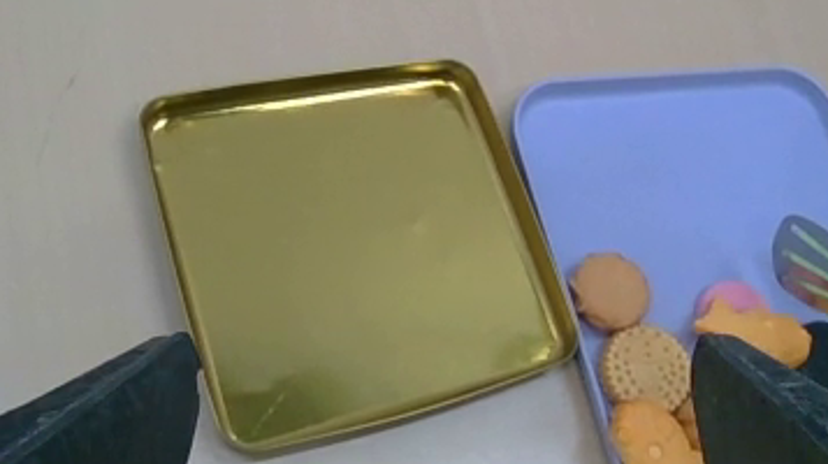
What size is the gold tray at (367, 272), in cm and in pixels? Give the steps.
Actual size ~ 17.5 cm
Edge pixels: (182, 285), (527, 195)
Apparent size = sqrt((527 - 182)**2 + (285 - 195)**2) = 357 px
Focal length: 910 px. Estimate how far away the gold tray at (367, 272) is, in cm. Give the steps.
Distance = focal length * actual size / apparent size = 910 * 17.5 / 357 = 44.6 cm
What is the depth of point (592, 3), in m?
0.548
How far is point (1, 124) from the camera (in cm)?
40.7
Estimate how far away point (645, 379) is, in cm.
43.9
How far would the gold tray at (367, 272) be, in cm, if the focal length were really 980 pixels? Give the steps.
Distance = focal length * actual size / apparent size = 980 * 17.5 / 357 = 48.0 cm
